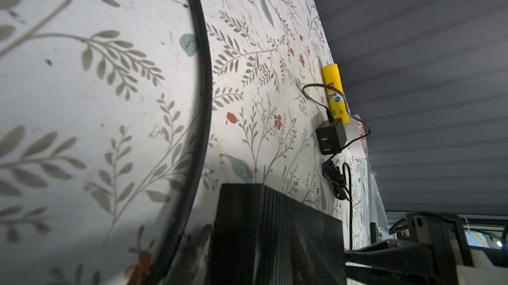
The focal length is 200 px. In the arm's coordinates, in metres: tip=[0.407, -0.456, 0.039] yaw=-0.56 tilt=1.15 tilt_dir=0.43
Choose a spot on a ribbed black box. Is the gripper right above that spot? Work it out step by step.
Ribbed black box: pixel (249, 263)
Going straight down, the gripper lands at: (249, 237)
Error right in the image ≈ -0.006 m
Error up in the image ≈ -0.009 m
Image right, in the arm's axes = (cos(yaw), sin(yaw)) = (cos(-0.56), sin(-0.56)) = (0.847, -0.531)
Image up, in the arm's axes = (-sin(yaw), cos(yaw)) = (0.531, 0.847)
Move = error right × image right + error up × image up = -0.006 × (0.847, -0.531) + (-0.009) × (0.531, 0.847) = (-0.010, -0.004) m
Goal = tip + move = (0.407, -0.456) + (-0.010, -0.004) = (0.397, -0.460) m
Distance to move = √((-0.010)² + (-0.004)²) = 0.011 m
Lined up (within 0.02 m)? 0.011 < 0.02, so yes
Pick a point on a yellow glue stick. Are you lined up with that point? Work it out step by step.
Yellow glue stick: pixel (331, 75)
Going straight down, the gripper lands at: (249, 237)
Error right in the image ≈ 0.217 m
Error up in the image ≈ 0.209 m
Image right, in the arm's axes = (cos(yaw), sin(yaw)) = (cos(-0.56), sin(-0.56)) = (0.847, -0.531)
Image up, in the arm's axes = (-sin(yaw), cos(yaw)) = (0.531, 0.847)
Move = error right × image right + error up × image up = 0.217 × (0.847, -0.531) + 0.209 × (0.531, 0.847) = (0.295, 0.062) m
Goal = tip + move = (0.407, -0.456) + (0.295, 0.062) = (0.702, -0.394) m
Distance to move = √(0.295² + 0.062²) = 0.301 m
Lined up (within 0.02 m)? 0.301 ≥ 0.02, so no
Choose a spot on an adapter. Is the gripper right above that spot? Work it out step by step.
Adapter: pixel (331, 133)
Going straight down, the gripper lands at: (249, 237)
Error right in the image ≈ 0.167 m
Error up in the image ≈ 0.097 m
Image right, in the arm's axes = (cos(yaw), sin(yaw)) = (cos(-0.56), sin(-0.56)) = (0.847, -0.531)
Image up, in the arm's axes = (-sin(yaw), cos(yaw)) = (0.531, 0.847)
Move = error right × image right + error up × image up = 0.167 × (0.847, -0.531) + 0.097 × (0.531, 0.847) = (0.193, -0.007) m
Goal = tip + move = (0.407, -0.456) + (0.193, -0.007) = (0.600, -0.463) m
Distance to move = √(0.193² + (-0.007)²) = 0.193 m
Lined up (within 0.02 m)? 0.193 ≥ 0.02, so no
